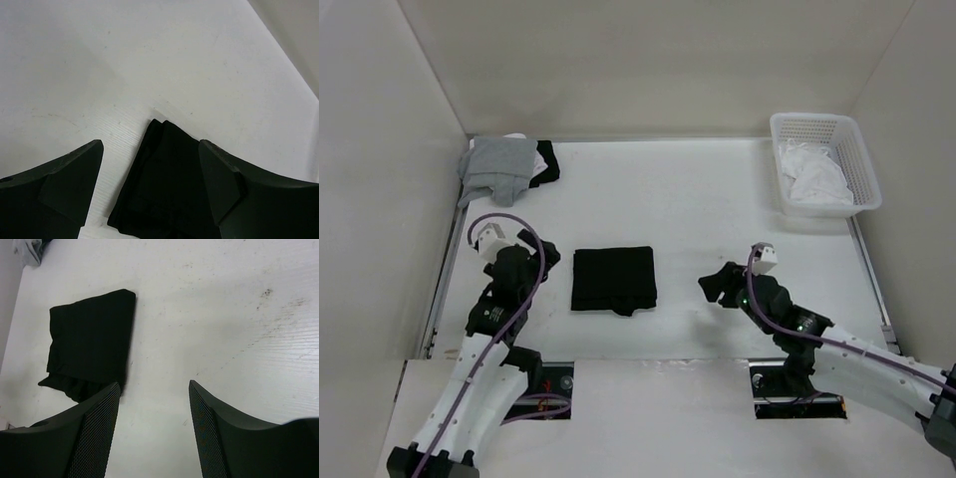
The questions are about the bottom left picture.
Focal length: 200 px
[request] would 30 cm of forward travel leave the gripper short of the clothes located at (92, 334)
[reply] No.
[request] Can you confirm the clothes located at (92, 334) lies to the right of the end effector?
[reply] No.
